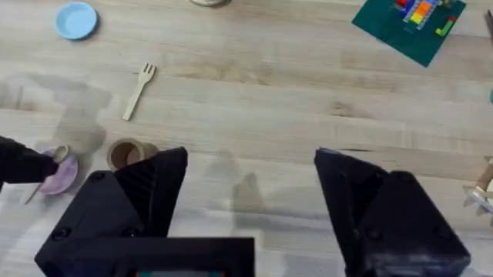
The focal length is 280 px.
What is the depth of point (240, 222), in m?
0.457
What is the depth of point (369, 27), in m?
0.529
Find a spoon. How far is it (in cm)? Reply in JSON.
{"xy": [61, 155], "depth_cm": 46.8}
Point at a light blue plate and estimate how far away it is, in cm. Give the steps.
Pixel: (75, 20)
Edge pixels: (55, 21), (98, 21)
Size in the image = 98 - 55 = 43 px
Actual size: about 8.3 cm
Depth = focal length * actual size / size in the image = 280 * 8.3 / 43 = 54.0 cm
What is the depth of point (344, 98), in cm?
50.1
